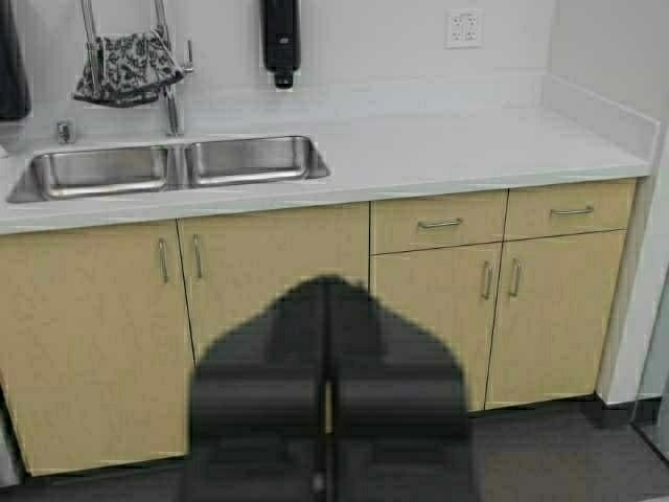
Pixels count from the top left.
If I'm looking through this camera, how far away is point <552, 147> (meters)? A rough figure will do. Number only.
1.72
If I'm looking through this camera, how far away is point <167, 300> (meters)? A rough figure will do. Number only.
1.56
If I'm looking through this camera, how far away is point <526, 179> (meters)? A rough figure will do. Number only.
1.57
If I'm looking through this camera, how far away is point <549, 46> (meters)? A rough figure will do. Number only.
2.02
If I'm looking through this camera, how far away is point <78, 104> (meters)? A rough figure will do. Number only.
1.83
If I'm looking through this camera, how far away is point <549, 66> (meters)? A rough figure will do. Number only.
2.03
